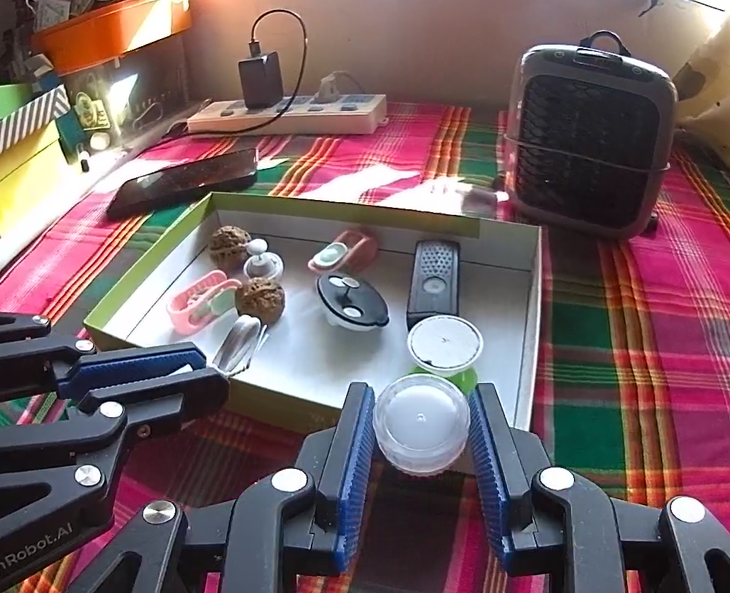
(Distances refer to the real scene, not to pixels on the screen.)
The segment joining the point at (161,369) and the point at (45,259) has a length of 32.2 cm.
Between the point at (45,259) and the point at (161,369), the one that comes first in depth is the point at (161,369).
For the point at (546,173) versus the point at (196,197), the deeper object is the point at (196,197).
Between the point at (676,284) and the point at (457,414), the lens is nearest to the point at (457,414).
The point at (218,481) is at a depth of 18.4 cm.
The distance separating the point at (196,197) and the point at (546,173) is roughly 30.3 cm.
